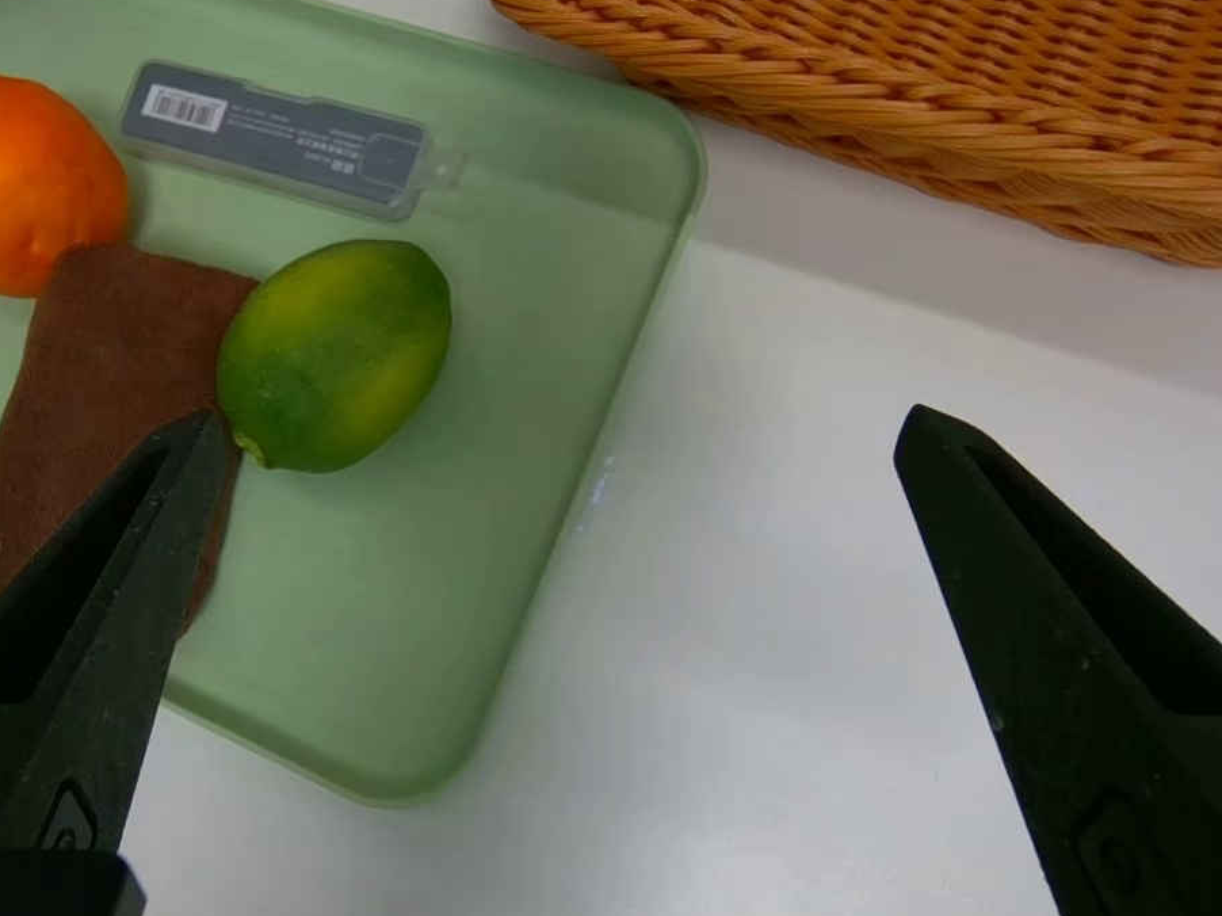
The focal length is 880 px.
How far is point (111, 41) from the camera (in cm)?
37.4
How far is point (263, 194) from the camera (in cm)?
34.8
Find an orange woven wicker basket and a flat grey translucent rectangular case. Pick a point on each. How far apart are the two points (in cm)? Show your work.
Orange woven wicker basket: at (963, 102), depth ≈ 22.5 cm
Flat grey translucent rectangular case: at (283, 141), depth ≈ 33.4 cm
Difference in the image plane ≈ 20.2 cm
Depth difference = 33.4 − 22.5 = 10.9 cm
Total distance = √(difference in the image plane² + depth difference²) = √(20.2² + 10.9²) = 23.0 cm
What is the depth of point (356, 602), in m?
0.31
